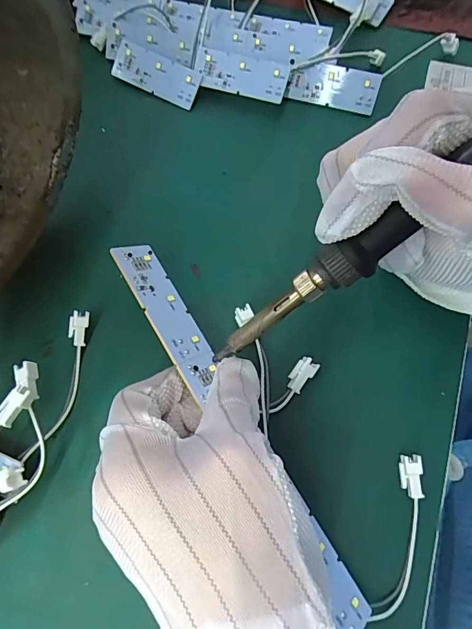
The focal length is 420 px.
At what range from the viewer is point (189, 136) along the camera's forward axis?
0.946ft

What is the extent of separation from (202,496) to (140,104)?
272 mm

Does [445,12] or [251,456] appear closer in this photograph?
[251,456]

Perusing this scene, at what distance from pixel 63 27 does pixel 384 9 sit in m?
0.25

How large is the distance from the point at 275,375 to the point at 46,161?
0.17 metres

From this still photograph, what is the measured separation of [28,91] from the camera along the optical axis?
0.21 m

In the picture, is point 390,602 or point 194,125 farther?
point 194,125

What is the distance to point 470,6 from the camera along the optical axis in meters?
0.32

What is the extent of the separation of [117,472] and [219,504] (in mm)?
38

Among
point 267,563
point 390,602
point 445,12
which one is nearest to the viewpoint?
point 267,563

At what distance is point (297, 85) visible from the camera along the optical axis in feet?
0.94

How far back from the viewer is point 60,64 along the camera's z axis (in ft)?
0.64

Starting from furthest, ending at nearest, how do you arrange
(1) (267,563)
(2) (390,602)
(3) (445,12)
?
(3) (445,12)
(2) (390,602)
(1) (267,563)

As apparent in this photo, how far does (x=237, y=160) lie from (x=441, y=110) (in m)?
0.16

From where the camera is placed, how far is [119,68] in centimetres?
30.0

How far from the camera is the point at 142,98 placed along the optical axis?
0.985ft

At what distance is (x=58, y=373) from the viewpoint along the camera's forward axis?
22.8 cm

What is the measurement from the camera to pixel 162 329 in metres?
0.20

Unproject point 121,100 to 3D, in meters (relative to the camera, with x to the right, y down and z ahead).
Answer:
(-0.082, -0.154, 0.301)

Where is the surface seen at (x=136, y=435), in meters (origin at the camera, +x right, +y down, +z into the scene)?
(-0.037, 0.045, 0.157)

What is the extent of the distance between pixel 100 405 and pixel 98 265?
8.6 cm

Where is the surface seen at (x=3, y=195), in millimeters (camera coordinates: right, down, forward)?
(-130, -67, 235)

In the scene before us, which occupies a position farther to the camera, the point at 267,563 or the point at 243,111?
the point at 243,111
